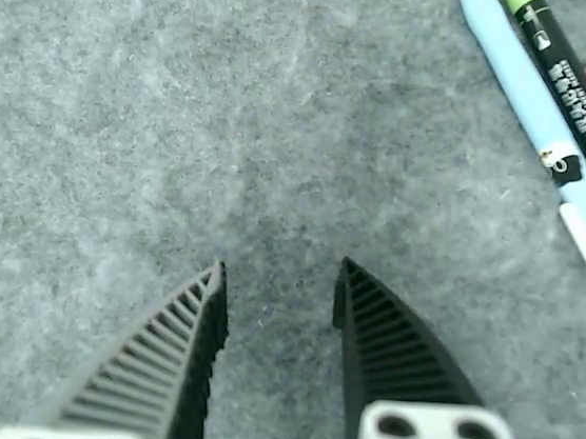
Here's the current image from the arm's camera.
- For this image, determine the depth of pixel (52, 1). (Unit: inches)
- 6.8 in
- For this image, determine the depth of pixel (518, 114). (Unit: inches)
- 6.3 in
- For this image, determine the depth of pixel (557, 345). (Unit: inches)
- 5.9 in
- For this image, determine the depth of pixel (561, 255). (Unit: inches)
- 6.1 in
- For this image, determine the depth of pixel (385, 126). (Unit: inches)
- 6.4 in
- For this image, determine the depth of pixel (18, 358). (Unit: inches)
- 6.0 in
